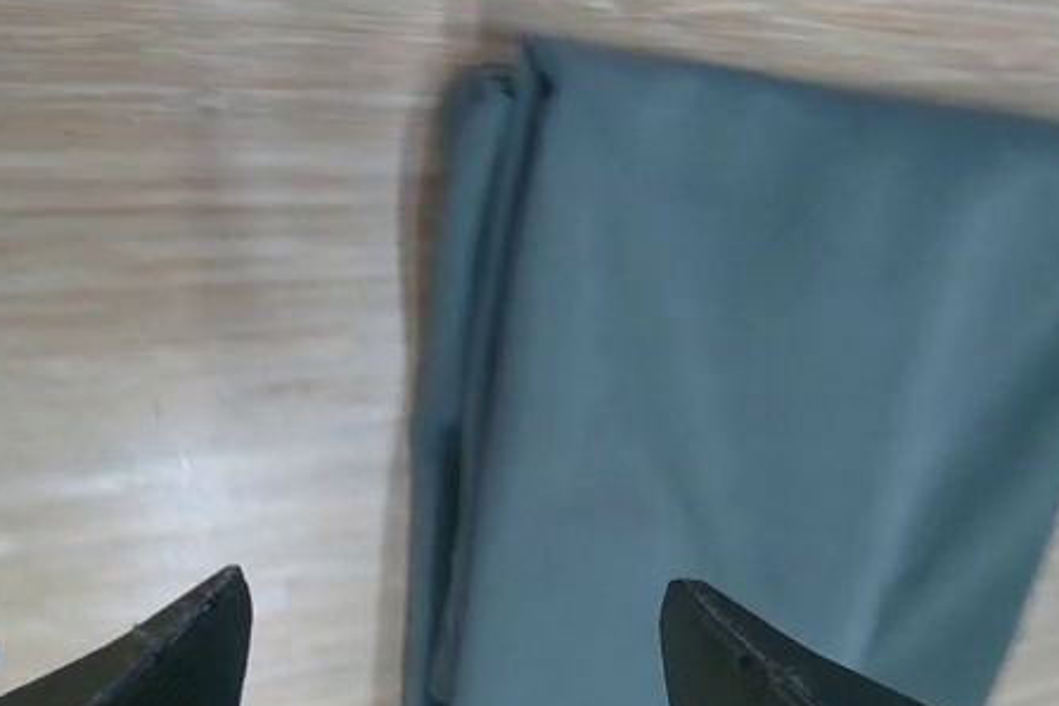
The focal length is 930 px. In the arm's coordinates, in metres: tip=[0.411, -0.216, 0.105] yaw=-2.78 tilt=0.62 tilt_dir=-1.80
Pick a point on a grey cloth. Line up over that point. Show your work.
Grey cloth: pixel (773, 337)
Going straight down, the gripper lands at: (335, 434)
Gap right in the image ~ 0.107 m
Gap up in the image ~ 0.018 m
Image right, in the arm's axes = (cos(yaw), sin(yaw)) = (cos(-2.78), sin(-2.78)) = (-0.935, -0.354)
Image up, in the arm's axes = (-sin(yaw), cos(yaw)) = (0.354, -0.935)
Move = gap right * image right + gap up * image up = 0.107 * (-0.935, -0.354) + 0.018 * (0.354, -0.935) = (-0.094, -0.055) m
New position = tip + move = (0.411, -0.216) + (-0.094, -0.055) = (0.317, -0.271) m
Length of the move = sqrt((-0.094)**2 + (-0.055)**2) = 0.109 m
Lined up before moving (within 0.02 m)? 0.109 >= 0.02, so no
